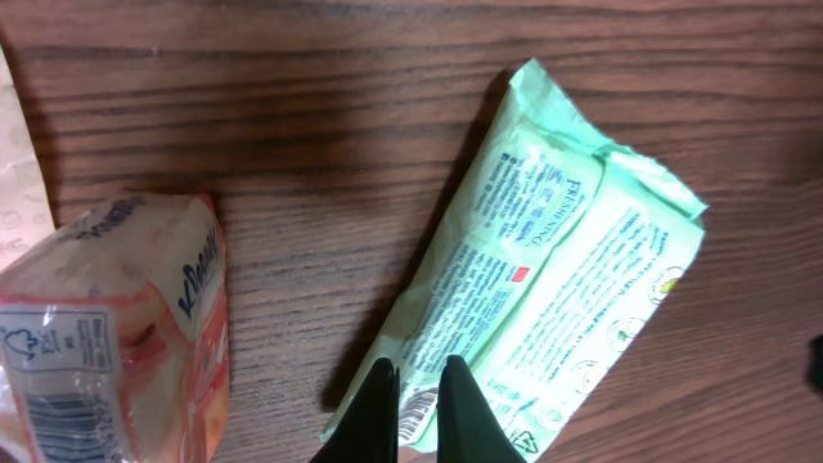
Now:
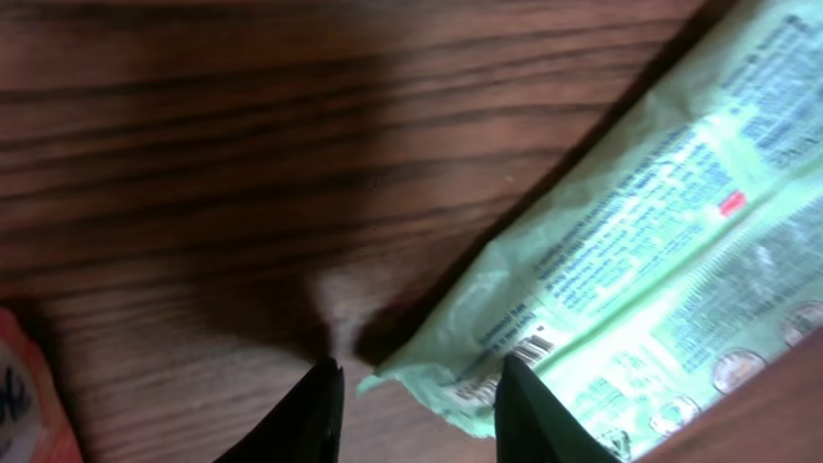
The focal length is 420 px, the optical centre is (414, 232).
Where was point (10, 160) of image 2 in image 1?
[230, 94]
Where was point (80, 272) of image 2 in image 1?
[251, 177]
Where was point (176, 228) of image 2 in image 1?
[317, 152]
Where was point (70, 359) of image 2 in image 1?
[230, 242]
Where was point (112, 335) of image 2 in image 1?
[260, 227]
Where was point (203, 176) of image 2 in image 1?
[340, 117]
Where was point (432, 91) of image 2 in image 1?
[497, 72]
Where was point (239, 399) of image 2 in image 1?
[334, 294]
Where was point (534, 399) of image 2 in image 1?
on the gripper
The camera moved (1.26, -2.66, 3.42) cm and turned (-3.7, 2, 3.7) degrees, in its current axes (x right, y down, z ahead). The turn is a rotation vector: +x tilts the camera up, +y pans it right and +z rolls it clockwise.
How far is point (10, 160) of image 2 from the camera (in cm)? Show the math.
In image 1: (230, 94)
Lens distortion: small
Without the rotation = (230, 94) rotated by (3.7, -2, -3.7) degrees = (198, 74)
Parallax in x = 198 - 10 = 188 px
Pixels from centre = 198 - 414 = -216 px
Depth = (focal length × move right - pixels from centre × move ahead) / parallax = (420 × 1.26 - (-216) × 3.42) / 188 = (529.2 - (-738.72)) / 188 = 1267.92 / 188 = 6.7 cm
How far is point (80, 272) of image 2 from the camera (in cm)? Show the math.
In image 1: (251, 177)
Lens distortion: small
Without the rotation = (251, 177) rotated by (3.7, -2, -3.7) degrees = (228, 160)
Parallax in x = 228 - 80 = 148 px
Pixels from centre = 228 - 414 = -186 px
Depth = (focal length × move right - pixels from centre × move ahead) / parallax = (420 × 1.26 - (-186) × 3.42) / 148 = (529.2 - (-636.12)) / 148 = 1165.32 / 148 = 7.9 cm
